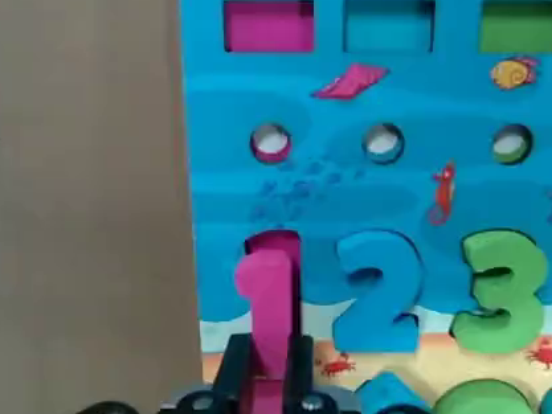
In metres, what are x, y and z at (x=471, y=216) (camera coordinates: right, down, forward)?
(0.059, 0.003, 0.152)

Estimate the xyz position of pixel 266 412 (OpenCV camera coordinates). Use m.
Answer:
(-0.003, 0.060, 0.151)

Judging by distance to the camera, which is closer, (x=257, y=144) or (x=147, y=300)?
(x=257, y=144)

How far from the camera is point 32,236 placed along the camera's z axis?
168 millimetres

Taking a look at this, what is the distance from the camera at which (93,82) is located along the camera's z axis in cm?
15.2

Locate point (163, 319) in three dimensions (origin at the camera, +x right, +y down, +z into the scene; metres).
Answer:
(-0.037, 0.037, 0.174)

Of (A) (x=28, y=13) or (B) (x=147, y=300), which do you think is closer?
(A) (x=28, y=13)

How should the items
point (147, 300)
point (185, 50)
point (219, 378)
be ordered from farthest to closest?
point (147, 300) → point (185, 50) → point (219, 378)

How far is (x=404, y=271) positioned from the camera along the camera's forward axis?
156 millimetres

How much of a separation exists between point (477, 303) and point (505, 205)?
3.3 cm

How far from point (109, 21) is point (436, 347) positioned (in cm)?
14.1

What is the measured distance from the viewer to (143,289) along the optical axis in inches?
6.72

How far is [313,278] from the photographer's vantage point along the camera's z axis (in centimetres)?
16.1

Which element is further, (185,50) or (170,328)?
(170,328)

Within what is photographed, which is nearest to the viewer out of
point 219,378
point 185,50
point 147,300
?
point 219,378

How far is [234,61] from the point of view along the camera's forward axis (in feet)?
0.472

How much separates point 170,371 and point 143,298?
2.8cm

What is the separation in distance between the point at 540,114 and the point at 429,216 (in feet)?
0.141

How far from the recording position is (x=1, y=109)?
15.6cm

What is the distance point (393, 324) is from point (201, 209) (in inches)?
2.75

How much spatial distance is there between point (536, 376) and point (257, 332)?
96 millimetres

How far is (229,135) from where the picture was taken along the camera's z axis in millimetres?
150

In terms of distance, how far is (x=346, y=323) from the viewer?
16.2cm
